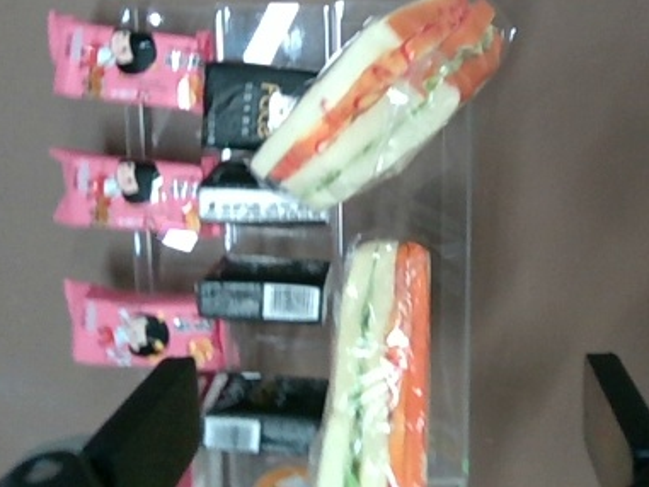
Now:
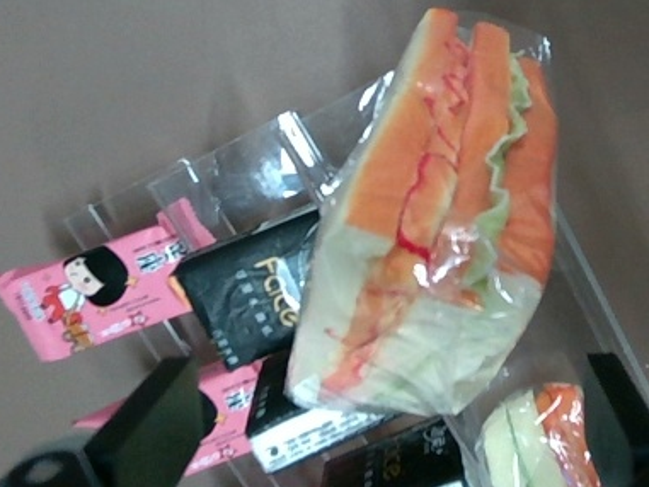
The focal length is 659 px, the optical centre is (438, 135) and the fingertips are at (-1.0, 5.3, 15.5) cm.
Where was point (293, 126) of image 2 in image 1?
[328, 11]
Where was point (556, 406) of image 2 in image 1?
[409, 258]
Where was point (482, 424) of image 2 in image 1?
[356, 245]
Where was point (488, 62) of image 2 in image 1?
[477, 18]
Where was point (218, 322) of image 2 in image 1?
[216, 109]
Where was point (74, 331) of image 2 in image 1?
[93, 80]
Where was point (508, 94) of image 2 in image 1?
[480, 36]
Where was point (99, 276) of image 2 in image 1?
[134, 51]
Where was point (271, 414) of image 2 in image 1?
[223, 181]
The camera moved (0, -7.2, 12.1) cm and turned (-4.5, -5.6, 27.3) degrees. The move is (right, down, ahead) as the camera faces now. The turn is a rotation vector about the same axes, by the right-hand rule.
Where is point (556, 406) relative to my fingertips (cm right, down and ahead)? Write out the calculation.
Same point in image 1: (409, 258)
Lens distortion: small
Corrected for the turn = (409, 258) rotated by (4.5, 5.6, -27.3) degrees = (518, 192)
Shift in y = 192 − 406 = -214 px
Pixels from centre = 192 − 135 = 57 px
Depth = (focal length × move down − pixels from centre × move ahead) ÷ shift = (659 × (-7.2) − 57 × 12.1) ÷ (-214) = (-4744.8 − 689.7) ÷ (-214) = -5434.5 ÷ (-214) = 25.4 cm
Right of the camera = (x − centre x) × depth ÷ focal length = (556 − 438) × 25.4 ÷ 659 = 4.5 cm
Down from the camera = (y − centre y) × depth ÷ focal length = (406 − 135) × 25.4 ÷ 659 = 10.4 cm
Offset = (right, down, depth) − fingertips = (4.5, 10.4, 25.4) − (-1.0, 5.3, 15.5) = (5.5, 5.1, 9.9) cm
Would closing now pinch that exact spot? no
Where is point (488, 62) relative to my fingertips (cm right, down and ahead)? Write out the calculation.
Same point in image 1: (477, 18)
Lens distortion: small
Corrected for the turn = (477, 18) rotated by (4.5, 5.6, -27.3) degrees = (469, -56)
Shift in y = -56 − 62 = -118 px
Pixels from centre = -56 − 135 = -191 px
Depth = (focal length × move down − pixels from centre × move ahead) ÷ shift = (659 × (-7.2) − (-191) × 12.1) ÷ (-118) = (-4744.8 − (-2311.1)) ÷ (-118) = -2433.7 ÷ (-118) = 20.6 cm
Right of the camera = (x − centre x) × depth ÷ focal length = (488 − 438) × 20.6 ÷ 659 = 1.6 cm
Down from the camera = (y − centre y) × depth ÷ focal length = (62 − 135) × 20.6 ÷ 659 = -2.3 cm
Offset = (right, down, depth) − fingertips = (1.6, -2.3, 20.6) − (-1.0, 5.3, 15.5) = (2.6, -7.6, 5.1) cm
Would closing now pinch that exact spot? no
